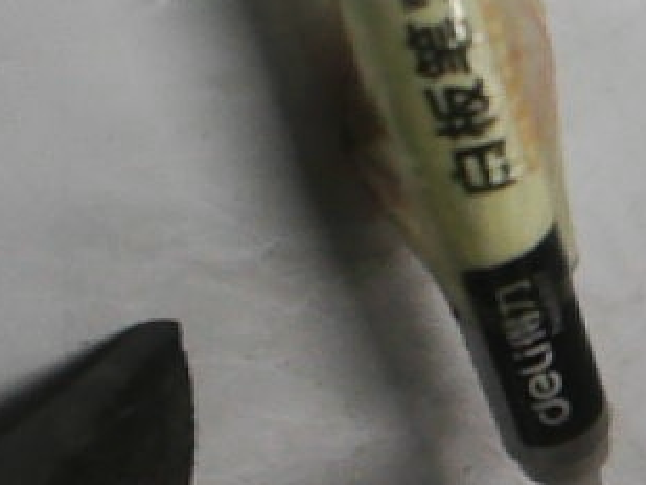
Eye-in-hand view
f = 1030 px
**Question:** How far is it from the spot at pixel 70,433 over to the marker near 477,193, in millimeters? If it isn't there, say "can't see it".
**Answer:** 45mm

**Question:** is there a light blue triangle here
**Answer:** no

